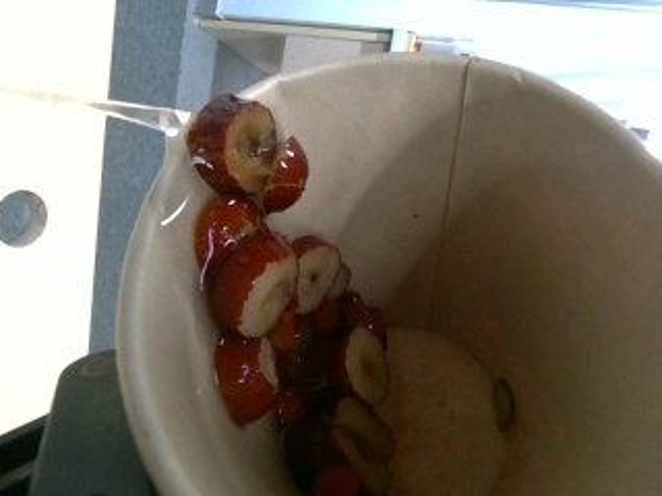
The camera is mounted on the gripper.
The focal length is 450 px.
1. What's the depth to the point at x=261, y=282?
7.9 cm
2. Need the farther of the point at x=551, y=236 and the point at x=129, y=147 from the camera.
the point at x=129, y=147
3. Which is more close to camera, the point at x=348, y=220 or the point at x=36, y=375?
the point at x=348, y=220
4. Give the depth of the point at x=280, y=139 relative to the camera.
8.5 cm
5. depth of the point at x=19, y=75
36.6 cm
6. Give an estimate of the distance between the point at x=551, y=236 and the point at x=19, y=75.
42.6 cm
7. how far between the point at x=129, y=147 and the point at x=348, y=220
140.9 cm
